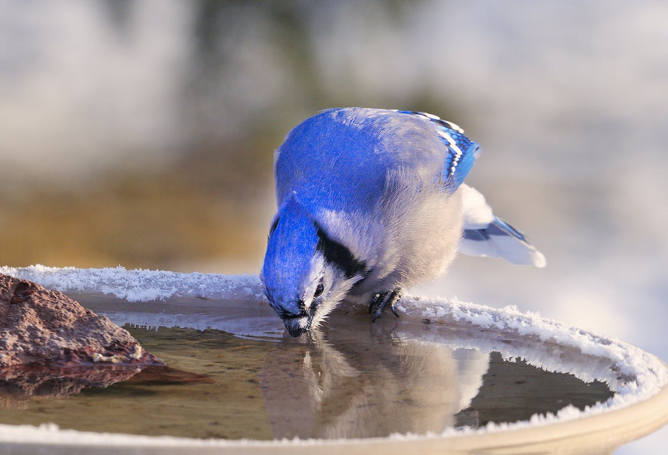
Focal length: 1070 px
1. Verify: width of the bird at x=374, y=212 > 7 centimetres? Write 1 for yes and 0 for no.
1
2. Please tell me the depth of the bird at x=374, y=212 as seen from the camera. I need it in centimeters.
Roughly 46.5 centimetres.
